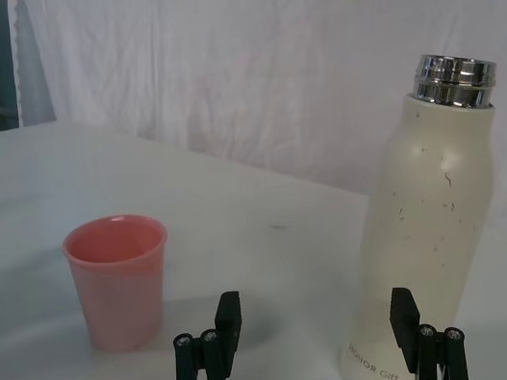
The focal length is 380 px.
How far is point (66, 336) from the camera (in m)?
0.289
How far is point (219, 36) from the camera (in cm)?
68.7
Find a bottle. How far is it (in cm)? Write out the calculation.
Pixel: (429, 202)
Edges: (369, 206), (479, 238)
Size in pixels = √((479 − 369)² + (238 − 206)²) = 115 px
Physical size ≈ 6.1 cm
Depth = focal length × physical size ÷ size in pixels = 380 × 6.1 ÷ 115 = 20.2 cm
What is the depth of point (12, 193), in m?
0.502
